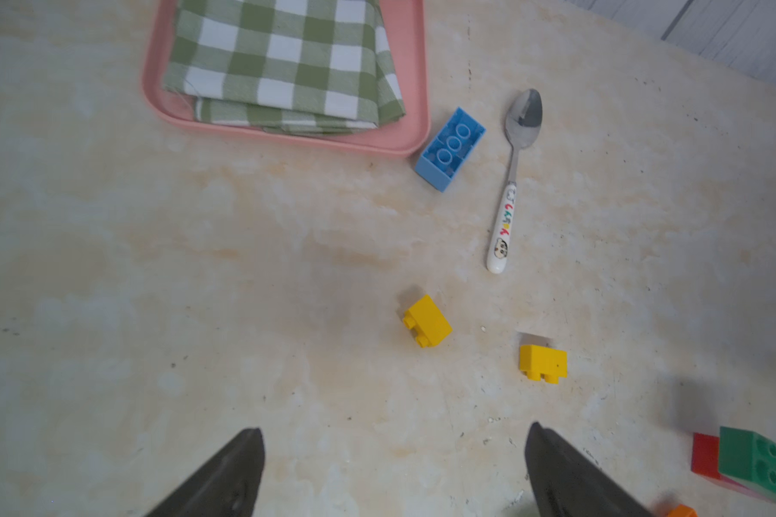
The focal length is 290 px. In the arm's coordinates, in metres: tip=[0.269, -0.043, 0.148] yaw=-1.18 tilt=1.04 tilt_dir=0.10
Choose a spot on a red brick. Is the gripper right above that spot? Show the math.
Red brick: at (702, 455)
Going straight down, the gripper lands at: (303, 441)
Error right in the image ≈ 0.395 m
Error up in the image ≈ -0.012 m
Image right, in the arm's axes = (cos(yaw), sin(yaw)) = (cos(-1.18), sin(-1.18)) = (0.381, -0.925)
Image up, in the arm's axes = (-sin(yaw), cos(yaw)) = (0.925, 0.381)
Move = error right * image right + error up * image up = 0.395 * (0.381, -0.925) + (-0.012) * (0.925, 0.381) = (0.139, -0.370) m
Goal = tip + move = (0.269, -0.043) + (0.139, -0.370) = (0.408, -0.413) m
Length of the move = sqrt(0.139^2 + (-0.370)^2) = 0.395 m
Lined up (within 0.02 m)? 0.395 >= 0.02, so no
